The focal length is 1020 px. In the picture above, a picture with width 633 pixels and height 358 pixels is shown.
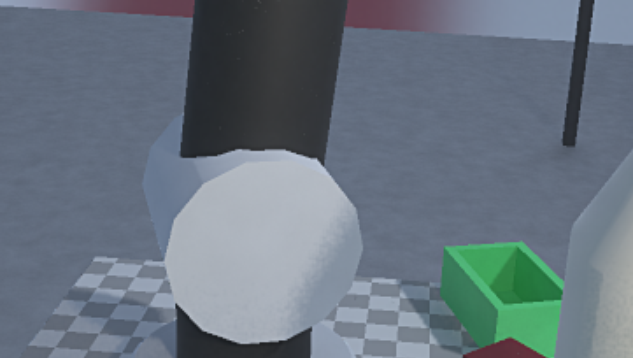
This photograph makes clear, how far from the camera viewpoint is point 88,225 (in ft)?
8.556

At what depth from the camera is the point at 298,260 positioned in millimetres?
545

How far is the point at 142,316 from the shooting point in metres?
0.742

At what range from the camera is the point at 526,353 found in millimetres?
624

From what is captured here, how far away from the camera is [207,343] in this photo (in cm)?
57.9
